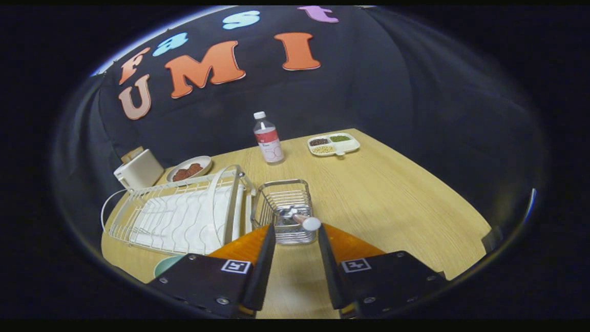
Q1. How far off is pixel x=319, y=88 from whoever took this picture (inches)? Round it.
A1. 25

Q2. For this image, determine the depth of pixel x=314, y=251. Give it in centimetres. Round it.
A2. 23

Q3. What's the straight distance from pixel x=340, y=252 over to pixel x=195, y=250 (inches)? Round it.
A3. 12

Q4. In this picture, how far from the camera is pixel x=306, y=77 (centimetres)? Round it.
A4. 61

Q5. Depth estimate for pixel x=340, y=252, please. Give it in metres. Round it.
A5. 0.09

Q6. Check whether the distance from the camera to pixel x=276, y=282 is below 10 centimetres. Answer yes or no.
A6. No

